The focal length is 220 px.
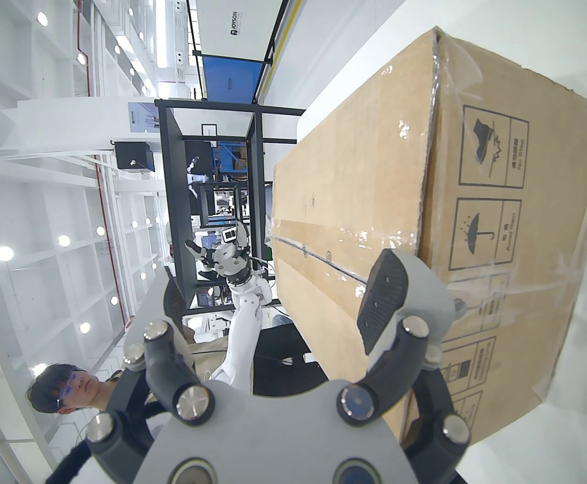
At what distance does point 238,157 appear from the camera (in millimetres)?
3433

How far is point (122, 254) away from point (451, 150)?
5.46 m

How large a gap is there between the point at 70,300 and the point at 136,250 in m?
1.66

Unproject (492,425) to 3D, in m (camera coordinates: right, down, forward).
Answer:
(0.138, 0.119, 0.137)

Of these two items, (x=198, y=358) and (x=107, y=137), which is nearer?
(x=198, y=358)

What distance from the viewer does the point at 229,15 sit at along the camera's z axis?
230.3cm

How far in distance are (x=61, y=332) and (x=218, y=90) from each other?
443.9cm

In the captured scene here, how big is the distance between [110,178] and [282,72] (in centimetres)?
373.4

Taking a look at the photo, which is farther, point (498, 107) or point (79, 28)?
point (79, 28)

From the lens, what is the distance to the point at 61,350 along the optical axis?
10.505 feet

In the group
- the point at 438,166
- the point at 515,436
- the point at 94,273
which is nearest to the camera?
the point at 438,166

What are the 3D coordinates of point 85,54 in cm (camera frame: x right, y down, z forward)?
(-326.4, -315.4, 317.0)

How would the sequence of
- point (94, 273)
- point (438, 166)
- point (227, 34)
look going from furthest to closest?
point (94, 273)
point (227, 34)
point (438, 166)

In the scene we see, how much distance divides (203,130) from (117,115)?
1.15 m

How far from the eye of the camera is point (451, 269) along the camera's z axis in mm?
98

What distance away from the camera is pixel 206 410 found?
0.170 feet

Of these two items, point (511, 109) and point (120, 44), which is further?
point (120, 44)

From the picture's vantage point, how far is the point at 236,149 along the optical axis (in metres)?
3.40

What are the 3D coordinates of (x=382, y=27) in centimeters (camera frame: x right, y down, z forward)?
(14.8, -34.1, 31.1)

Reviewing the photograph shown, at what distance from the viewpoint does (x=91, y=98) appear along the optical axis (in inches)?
107.59

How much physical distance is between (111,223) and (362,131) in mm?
5388

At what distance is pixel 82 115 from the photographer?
8.982 ft

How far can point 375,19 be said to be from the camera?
1.14 meters
